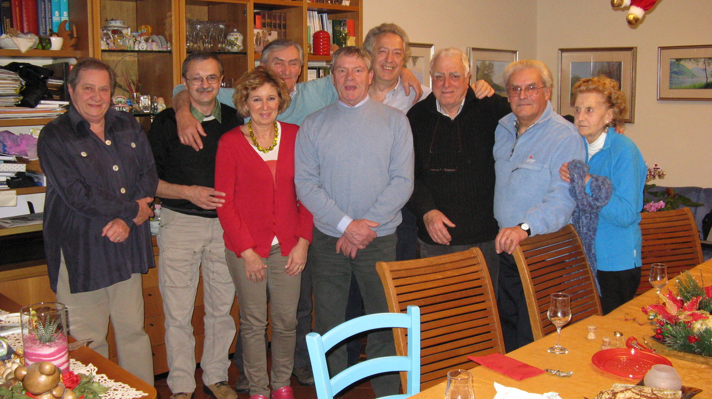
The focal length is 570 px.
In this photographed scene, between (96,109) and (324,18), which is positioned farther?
(324,18)

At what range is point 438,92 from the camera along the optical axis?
8.80 feet

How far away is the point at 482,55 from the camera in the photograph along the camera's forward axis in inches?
209

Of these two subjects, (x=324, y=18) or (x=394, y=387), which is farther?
(x=324, y=18)

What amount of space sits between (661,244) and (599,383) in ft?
5.26

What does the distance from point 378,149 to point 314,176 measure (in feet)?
1.03

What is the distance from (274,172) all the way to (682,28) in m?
4.21

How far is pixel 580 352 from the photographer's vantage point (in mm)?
1638

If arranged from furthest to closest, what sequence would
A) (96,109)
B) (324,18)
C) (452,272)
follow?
(324,18) → (96,109) → (452,272)

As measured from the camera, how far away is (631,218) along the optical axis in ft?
7.75

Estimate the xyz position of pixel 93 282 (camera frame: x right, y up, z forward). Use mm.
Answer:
(-1110, -350, 2404)

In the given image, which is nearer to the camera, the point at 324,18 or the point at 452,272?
the point at 452,272

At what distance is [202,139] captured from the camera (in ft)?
8.75

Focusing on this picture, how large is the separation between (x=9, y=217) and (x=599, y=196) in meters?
2.96

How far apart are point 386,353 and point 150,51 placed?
7.14ft

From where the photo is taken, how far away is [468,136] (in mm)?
2695

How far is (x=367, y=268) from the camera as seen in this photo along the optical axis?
2570 mm

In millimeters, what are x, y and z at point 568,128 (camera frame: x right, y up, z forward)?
(944, 316, 2527)

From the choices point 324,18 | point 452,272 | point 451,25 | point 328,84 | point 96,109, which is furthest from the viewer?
point 451,25

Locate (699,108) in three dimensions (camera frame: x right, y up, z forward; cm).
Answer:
(295, 79, 488)

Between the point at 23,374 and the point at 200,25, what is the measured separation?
8.39 feet

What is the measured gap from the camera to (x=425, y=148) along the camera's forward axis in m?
2.74

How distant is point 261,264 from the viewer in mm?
2535
